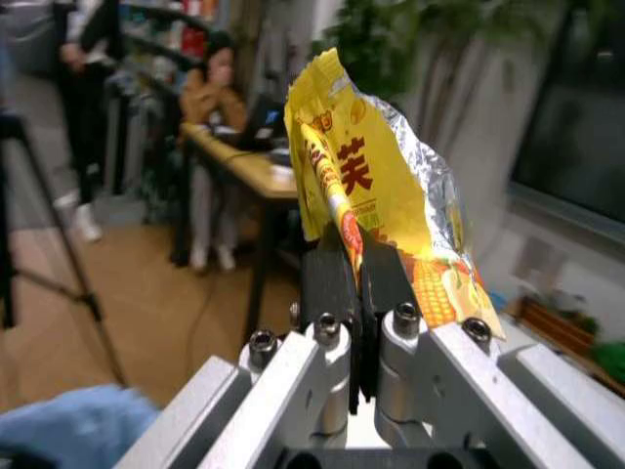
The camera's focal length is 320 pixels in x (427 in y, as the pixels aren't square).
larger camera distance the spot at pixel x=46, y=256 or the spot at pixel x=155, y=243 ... the spot at pixel x=155, y=243
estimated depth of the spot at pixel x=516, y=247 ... 2.18 m
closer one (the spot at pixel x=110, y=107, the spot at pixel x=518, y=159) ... the spot at pixel x=518, y=159
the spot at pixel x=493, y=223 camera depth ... 2.30 m
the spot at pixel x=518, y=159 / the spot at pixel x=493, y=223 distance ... 0.38 m
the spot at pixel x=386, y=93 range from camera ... 2.37 m
